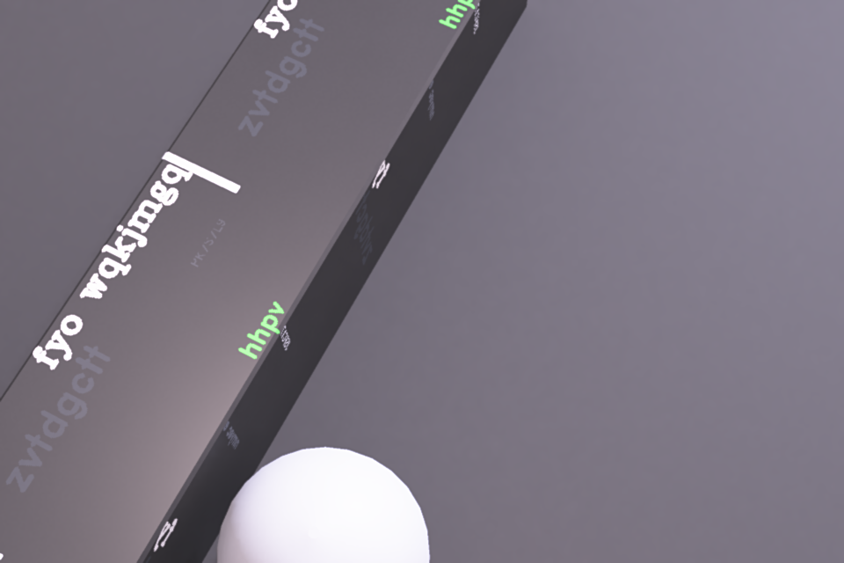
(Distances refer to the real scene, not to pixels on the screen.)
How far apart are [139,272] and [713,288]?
0.437 feet

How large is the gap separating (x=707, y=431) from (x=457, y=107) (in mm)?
97

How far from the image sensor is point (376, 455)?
0.29 meters

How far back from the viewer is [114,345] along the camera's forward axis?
0.842 feet

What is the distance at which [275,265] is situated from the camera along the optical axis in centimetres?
26.3

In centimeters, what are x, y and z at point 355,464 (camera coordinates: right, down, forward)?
(-1.3, 3.6, 25.3)

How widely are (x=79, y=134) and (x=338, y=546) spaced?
13.9cm

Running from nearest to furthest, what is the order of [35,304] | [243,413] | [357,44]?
[243,413], [357,44], [35,304]

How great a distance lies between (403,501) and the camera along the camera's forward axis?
252 millimetres

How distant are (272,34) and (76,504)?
0.11 meters

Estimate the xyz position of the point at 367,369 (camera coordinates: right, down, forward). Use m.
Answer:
(-0.013, 0.020, 0.298)

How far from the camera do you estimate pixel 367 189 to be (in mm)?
270

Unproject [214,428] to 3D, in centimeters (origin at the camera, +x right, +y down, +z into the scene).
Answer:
(-4.0, 2.9, 25.0)

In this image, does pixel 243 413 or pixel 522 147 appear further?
pixel 522 147

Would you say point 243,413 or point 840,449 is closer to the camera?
point 243,413

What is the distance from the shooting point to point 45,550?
241 millimetres

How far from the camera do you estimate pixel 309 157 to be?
0.27m

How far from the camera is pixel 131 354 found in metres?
0.26

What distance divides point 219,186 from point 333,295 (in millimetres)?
35

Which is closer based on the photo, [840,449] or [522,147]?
[840,449]

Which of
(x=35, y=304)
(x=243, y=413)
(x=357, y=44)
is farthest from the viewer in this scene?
(x=35, y=304)

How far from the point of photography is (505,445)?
290mm

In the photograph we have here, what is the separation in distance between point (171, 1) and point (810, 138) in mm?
168
